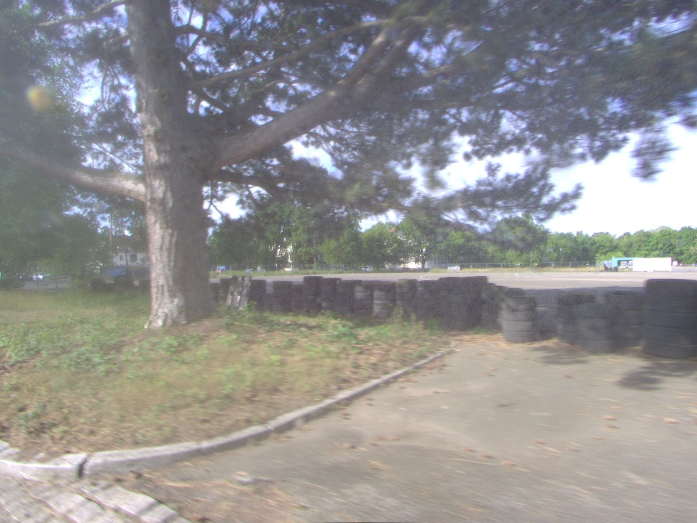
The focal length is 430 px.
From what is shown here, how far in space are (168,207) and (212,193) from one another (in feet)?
19.2

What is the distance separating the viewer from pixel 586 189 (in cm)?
969

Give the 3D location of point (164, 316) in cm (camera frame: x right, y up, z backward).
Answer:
(-289, -84, -685)

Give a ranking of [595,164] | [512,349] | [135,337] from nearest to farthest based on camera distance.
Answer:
[135,337] < [512,349] < [595,164]

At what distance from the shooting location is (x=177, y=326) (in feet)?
22.3

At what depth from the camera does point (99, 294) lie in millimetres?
17109

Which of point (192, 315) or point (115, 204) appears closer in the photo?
point (192, 315)

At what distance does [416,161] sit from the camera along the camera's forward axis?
4961 millimetres

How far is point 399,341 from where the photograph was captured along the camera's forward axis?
6.95 meters

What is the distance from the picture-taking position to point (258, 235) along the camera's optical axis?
47.0ft

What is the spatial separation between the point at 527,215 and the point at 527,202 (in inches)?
13.2

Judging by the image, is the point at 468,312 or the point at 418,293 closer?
the point at 468,312

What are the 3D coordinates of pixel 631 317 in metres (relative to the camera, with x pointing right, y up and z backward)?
(4.68, -0.89, -6.89)

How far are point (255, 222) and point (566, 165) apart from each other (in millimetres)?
10339

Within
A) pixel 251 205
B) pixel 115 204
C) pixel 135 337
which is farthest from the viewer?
pixel 115 204

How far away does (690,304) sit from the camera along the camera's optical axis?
20.4 feet

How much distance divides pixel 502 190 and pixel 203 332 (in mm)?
8298

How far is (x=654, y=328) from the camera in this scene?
6488mm

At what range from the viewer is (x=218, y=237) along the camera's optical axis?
47.4 ft

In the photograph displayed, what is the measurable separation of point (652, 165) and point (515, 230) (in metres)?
6.21

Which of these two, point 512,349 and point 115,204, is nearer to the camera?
point 512,349

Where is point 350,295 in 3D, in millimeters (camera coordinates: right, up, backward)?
(70, -948, -12287)

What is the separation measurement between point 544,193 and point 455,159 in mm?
6938
